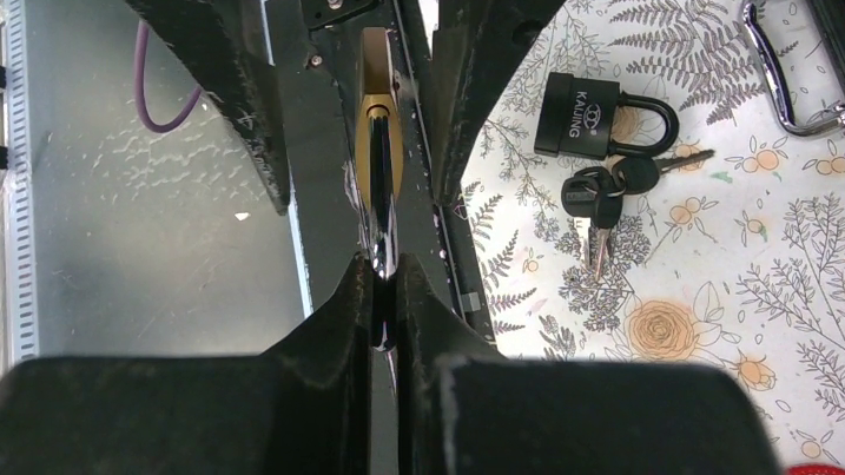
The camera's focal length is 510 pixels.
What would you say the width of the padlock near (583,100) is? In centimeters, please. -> Around 5.1 cm
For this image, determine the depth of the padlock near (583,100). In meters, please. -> Around 0.341 m
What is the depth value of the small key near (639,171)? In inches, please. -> Around 13.4 in
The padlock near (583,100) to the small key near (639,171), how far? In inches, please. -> Around 2.4 in
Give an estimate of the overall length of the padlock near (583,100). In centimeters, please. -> Around 8.8 cm
